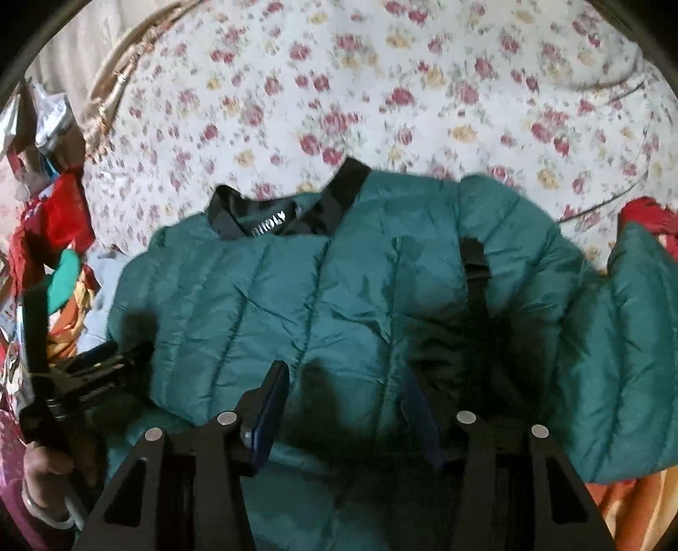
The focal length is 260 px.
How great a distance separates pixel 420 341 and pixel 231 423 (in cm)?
9.9

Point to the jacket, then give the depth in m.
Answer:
(297, 305), 0.162 m

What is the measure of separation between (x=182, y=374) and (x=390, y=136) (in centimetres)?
28.7

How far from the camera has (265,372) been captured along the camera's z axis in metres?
0.14

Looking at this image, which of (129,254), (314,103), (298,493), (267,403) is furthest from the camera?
(129,254)

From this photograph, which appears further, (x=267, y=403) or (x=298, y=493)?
(x=298, y=493)

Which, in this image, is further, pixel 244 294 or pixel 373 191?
pixel 373 191

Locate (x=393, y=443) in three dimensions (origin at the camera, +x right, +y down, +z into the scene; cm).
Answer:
(2.6, 7.1, 11.5)

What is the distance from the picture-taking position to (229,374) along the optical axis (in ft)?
0.48

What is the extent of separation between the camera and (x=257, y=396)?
8.8 centimetres

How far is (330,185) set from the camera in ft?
0.69

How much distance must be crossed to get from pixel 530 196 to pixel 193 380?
0.33 m

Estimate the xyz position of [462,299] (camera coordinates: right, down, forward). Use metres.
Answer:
(0.070, 0.000, 0.140)

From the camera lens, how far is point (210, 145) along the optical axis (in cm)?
28.6

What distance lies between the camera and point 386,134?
9.03 inches

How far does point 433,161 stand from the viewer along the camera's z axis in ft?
0.72

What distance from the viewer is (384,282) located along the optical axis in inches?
6.02

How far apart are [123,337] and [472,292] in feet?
1.02
